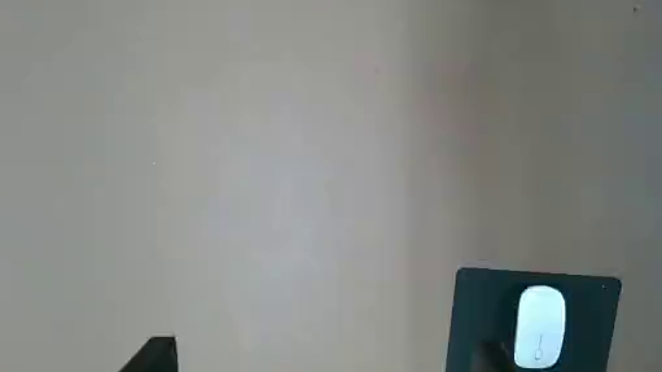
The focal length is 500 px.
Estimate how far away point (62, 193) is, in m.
0.62
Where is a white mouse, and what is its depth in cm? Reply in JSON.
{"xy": [542, 309], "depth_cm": 61.5}
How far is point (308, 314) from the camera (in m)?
0.65
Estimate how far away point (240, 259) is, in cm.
63.4
